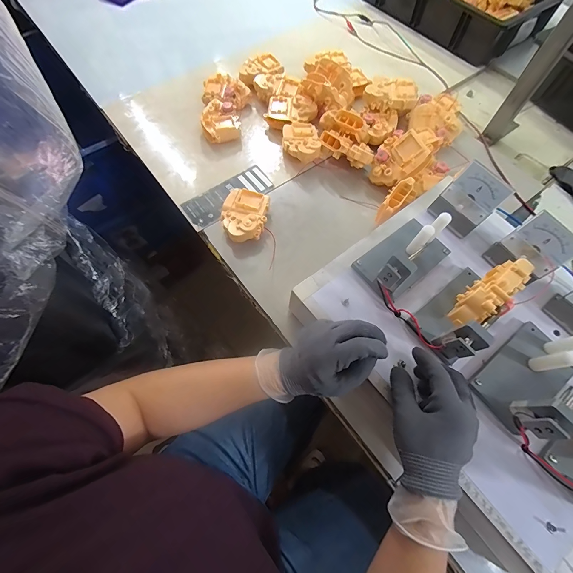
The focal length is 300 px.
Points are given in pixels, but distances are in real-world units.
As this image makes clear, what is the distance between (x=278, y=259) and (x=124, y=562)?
390 millimetres

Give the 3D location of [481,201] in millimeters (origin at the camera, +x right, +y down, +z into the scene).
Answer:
(250, -108, 382)

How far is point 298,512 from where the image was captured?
1.597ft

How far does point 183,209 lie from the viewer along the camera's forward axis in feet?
1.735

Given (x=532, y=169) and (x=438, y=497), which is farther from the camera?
(x=532, y=169)

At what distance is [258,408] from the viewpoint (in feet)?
1.682

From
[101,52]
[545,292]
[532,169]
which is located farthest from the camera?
[101,52]

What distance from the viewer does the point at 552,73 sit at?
61.6 cm

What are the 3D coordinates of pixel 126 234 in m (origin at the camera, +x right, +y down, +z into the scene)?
(-0.538, -0.175, 0.995)

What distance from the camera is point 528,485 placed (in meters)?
0.300

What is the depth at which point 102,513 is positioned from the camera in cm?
18.0

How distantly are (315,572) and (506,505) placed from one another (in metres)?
0.285

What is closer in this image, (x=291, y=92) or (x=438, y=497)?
(x=438, y=497)

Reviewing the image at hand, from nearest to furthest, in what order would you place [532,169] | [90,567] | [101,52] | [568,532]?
1. [90,567]
2. [568,532]
3. [532,169]
4. [101,52]

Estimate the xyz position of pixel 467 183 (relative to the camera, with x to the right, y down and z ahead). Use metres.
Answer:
(0.235, -0.134, 0.386)

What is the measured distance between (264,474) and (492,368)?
0.384m

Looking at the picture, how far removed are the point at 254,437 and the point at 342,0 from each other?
1.156 metres

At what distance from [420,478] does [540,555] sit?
0.482 ft

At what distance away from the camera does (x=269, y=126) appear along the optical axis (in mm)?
618

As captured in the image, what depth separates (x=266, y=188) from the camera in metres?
0.549

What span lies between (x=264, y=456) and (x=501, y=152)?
2.508 feet

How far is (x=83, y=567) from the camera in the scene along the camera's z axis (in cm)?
15.4

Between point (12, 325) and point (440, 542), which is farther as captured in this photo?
point (12, 325)
